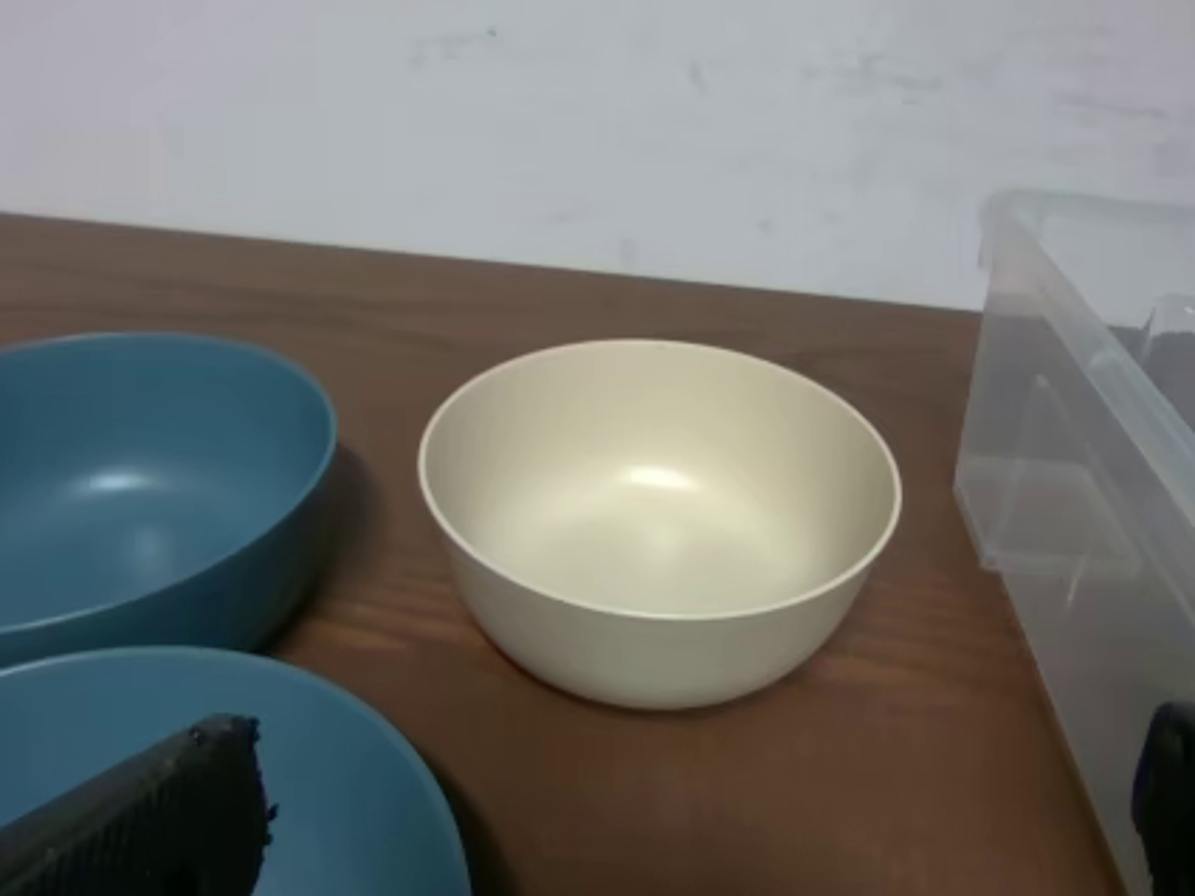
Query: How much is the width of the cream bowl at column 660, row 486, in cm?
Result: About 16 centimetres
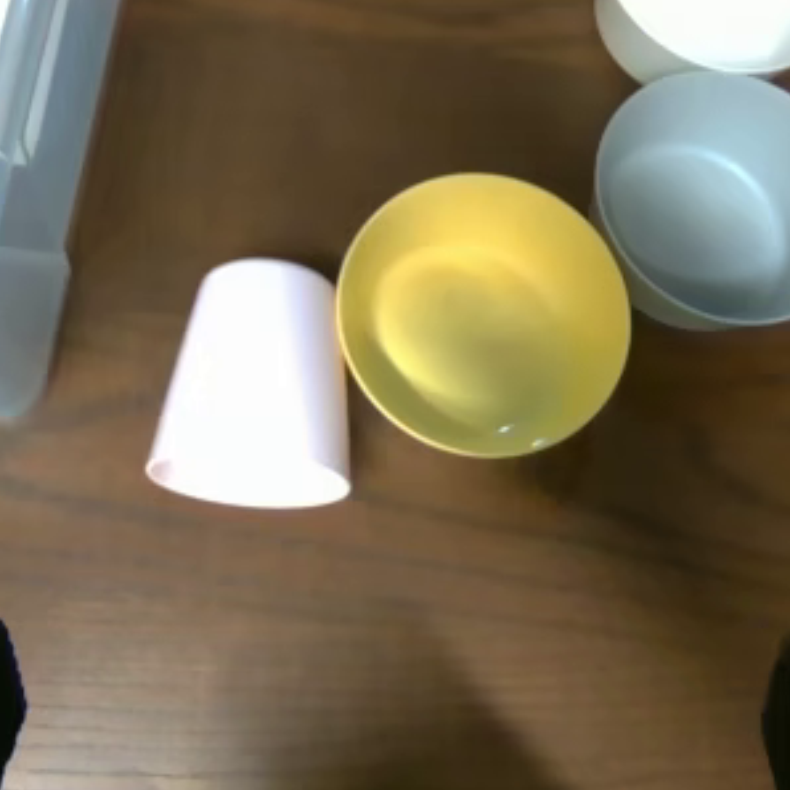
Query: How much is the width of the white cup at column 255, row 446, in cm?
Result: About 6 centimetres
